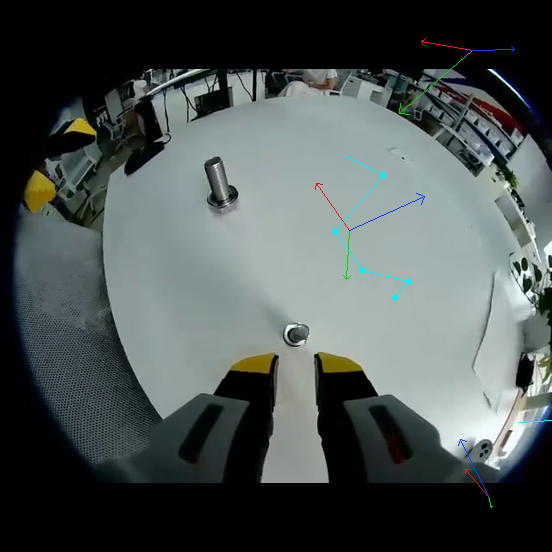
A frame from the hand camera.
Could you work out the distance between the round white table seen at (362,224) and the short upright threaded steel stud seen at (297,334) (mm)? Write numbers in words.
One hundred fifty millimetres
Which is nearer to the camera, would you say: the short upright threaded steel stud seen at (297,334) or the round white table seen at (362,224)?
The short upright threaded steel stud
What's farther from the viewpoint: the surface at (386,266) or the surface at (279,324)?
The surface at (386,266)
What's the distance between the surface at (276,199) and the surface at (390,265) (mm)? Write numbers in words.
One hundred fifty-seven millimetres
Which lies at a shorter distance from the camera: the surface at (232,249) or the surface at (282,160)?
The surface at (232,249)
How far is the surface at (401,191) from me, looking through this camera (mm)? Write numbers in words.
Two hundred forty-three millimetres
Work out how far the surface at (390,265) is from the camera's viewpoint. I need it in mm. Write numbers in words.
One hundred eighty-eight millimetres
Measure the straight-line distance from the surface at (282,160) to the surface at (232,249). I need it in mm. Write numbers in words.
One hundred seventy millimetres
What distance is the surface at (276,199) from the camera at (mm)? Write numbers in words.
Two hundred eleven millimetres
